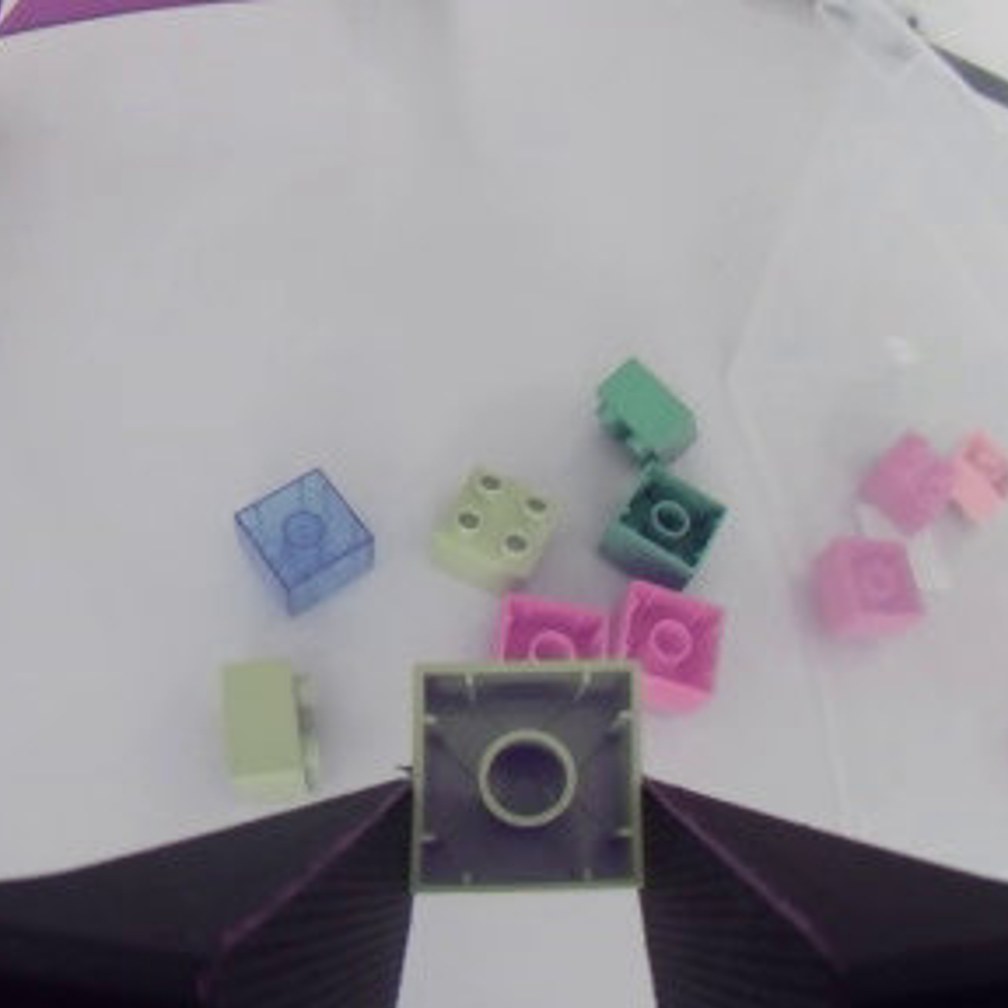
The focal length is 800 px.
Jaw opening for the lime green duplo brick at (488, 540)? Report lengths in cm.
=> 3.1
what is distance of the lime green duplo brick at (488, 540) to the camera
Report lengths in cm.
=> 24.3
